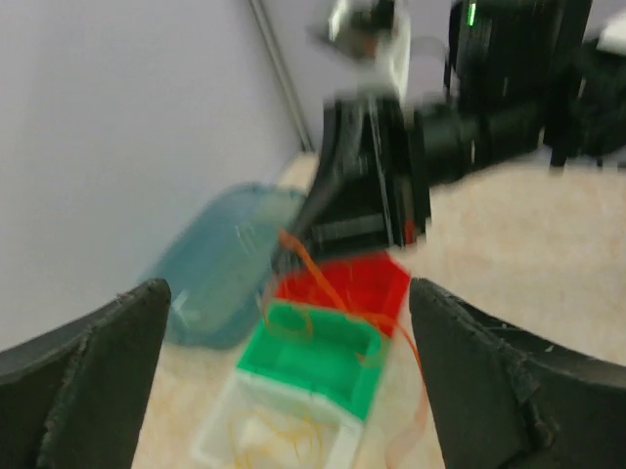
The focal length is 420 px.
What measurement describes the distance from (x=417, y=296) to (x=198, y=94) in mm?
793

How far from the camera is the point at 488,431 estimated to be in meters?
0.091

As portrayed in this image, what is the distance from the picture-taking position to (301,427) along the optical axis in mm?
567

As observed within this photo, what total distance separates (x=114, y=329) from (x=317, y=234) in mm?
189

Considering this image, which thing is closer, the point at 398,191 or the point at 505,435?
the point at 505,435

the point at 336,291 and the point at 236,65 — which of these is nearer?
the point at 336,291

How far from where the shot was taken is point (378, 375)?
1.853 ft

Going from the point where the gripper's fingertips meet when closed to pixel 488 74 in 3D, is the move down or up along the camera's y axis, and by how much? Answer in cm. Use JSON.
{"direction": "up", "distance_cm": 11.7}

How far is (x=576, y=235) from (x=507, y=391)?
691mm

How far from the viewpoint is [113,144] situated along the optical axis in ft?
2.277

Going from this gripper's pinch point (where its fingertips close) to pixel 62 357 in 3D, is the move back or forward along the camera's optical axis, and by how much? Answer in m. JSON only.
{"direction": "back", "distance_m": 0.071}

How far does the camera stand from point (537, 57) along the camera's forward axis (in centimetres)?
26.0

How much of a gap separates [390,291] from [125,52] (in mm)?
582

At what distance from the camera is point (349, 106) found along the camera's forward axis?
263 millimetres

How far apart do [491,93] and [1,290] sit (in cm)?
66.6

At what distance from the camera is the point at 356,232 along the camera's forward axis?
0.281 m

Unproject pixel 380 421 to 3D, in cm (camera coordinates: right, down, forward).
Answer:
(8.6, 24.2, 55.0)

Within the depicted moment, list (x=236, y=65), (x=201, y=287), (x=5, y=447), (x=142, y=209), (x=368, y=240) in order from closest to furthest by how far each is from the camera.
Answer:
(x=5, y=447) → (x=368, y=240) → (x=142, y=209) → (x=201, y=287) → (x=236, y=65)

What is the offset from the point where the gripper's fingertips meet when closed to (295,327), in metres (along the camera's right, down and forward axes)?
(-0.019, 0.127, 0.513)

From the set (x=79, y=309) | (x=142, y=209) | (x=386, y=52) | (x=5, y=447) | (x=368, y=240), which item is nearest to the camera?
(x=5, y=447)

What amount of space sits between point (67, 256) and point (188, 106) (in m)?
0.361

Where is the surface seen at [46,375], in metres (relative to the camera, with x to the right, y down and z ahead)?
(-0.047, 0.025, 0.072)

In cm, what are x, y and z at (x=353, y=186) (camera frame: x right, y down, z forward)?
(2.5, -3.0, 26.8)

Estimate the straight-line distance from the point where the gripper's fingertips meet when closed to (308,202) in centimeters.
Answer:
13.9

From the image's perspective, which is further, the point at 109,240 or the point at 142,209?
the point at 142,209

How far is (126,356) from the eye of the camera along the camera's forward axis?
0.351ft

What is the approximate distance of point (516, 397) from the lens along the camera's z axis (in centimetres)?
8.0
